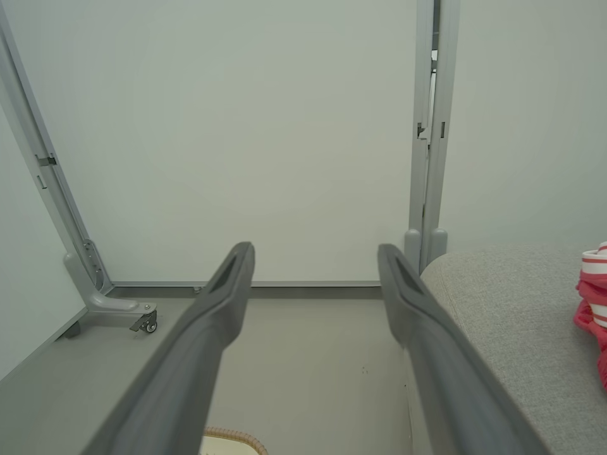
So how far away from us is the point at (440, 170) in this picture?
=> 29 inches, roughly.
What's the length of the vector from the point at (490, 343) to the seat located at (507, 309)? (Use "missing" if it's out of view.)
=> That's roughly 2 inches.
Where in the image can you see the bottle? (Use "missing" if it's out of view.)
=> missing
